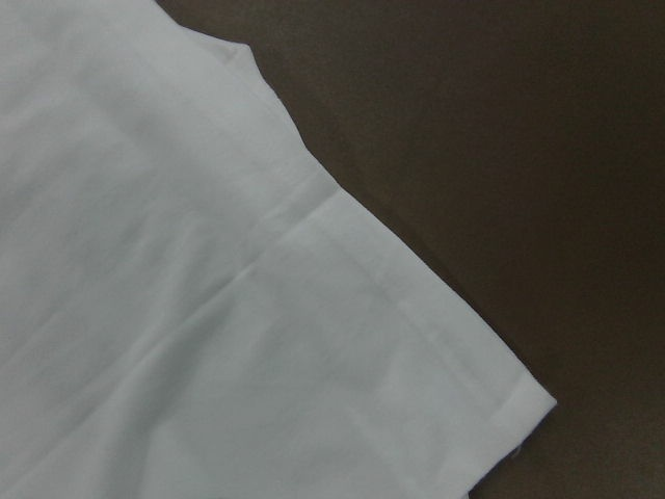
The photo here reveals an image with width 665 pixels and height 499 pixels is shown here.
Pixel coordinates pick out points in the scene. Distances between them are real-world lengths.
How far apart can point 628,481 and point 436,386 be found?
0.282 feet

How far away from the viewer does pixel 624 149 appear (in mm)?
205

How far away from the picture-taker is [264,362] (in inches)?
7.88

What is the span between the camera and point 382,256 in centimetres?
20.2

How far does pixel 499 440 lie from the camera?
0.643ft

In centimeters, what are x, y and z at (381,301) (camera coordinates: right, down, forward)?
(2.0, 2.3, 20.1)

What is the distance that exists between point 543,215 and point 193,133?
0.154 m

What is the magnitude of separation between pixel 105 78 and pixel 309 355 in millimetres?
150

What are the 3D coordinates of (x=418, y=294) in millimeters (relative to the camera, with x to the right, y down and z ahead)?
(35, 20, 201)

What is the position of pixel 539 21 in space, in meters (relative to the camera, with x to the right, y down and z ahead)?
(0.091, -0.100, 0.212)

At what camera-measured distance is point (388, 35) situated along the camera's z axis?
8.36 inches

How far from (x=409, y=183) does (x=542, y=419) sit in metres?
0.112

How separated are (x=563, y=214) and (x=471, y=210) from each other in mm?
39

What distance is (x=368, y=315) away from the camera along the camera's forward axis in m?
0.200

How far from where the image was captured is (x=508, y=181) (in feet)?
0.674

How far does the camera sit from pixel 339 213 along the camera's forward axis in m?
0.203

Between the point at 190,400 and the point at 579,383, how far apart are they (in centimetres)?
16.1

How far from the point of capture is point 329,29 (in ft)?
0.700
